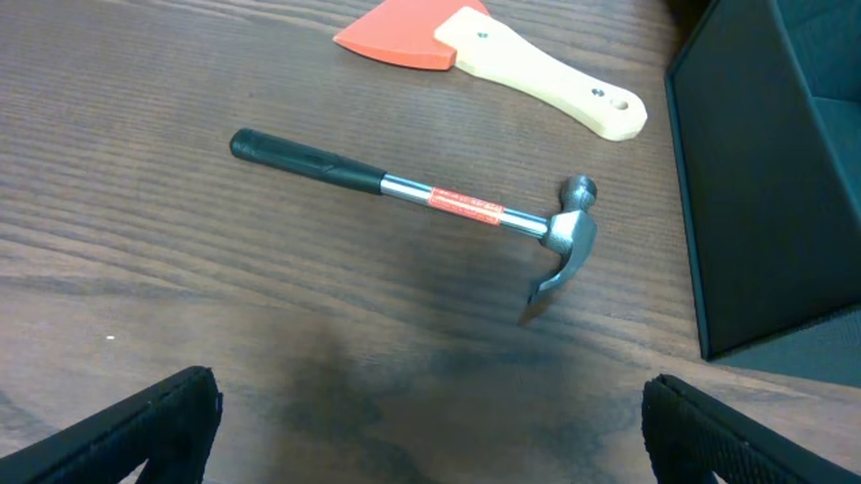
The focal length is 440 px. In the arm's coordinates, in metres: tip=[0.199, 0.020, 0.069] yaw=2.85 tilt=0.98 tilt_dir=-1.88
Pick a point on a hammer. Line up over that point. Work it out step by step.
Hammer: pixel (567, 233)
Spot straight below the gripper: (422, 437)
Gap right in the picture: about 0.062 m
Gap up in the picture: about 0.083 m
Picture right, in the arm's axes = (cos(yaw), sin(yaw)) = (cos(2.85), sin(2.85)) = (-0.958, 0.287)
Picture up, in the arm's axes = (-sin(yaw), cos(yaw)) = (-0.287, -0.958)
Move = gap right * picture right + gap up * picture up = 0.062 * (-0.958, 0.287) + 0.083 * (-0.287, -0.958) = (-0.083, -0.062) m
New position = tip + move = (0.199, 0.020) + (-0.083, -0.062) = (0.116, -0.042) m
Distance to move = sqrt((-0.083)^2 + (-0.062)^2) = 0.104 m
Lined up already (within 0.02 m)? 0.104 >= 0.02, so no
